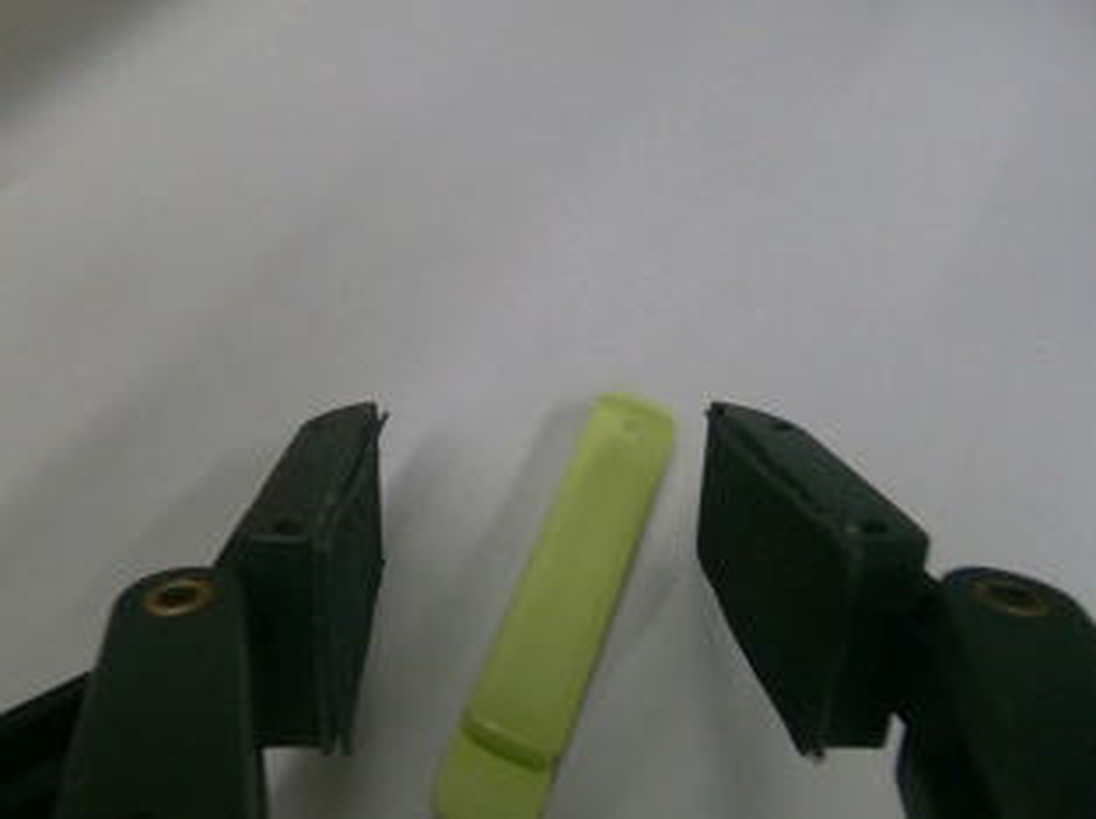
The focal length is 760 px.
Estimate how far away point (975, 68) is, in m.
0.167
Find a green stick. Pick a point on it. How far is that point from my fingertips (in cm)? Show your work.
Where the fingertips would meet: pixel (527, 470), depth: about 11.4 cm
Green stick: pixel (562, 614), depth: about 10.2 cm
Ahead = object depth - fingertip depth = 10.2 - 11.4 = -1.2 cm
Right of the fingertips: about 0.4 cm
Down from the fingertips: about 1.9 cm
Total distance = sqrt(ahead^2 + right^2 + down^2) = sqrt((-1.2)^2 + 0.4^2 + 1.9^2) = 2.3 cm
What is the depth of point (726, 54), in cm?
16.7
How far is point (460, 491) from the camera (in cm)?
11.9
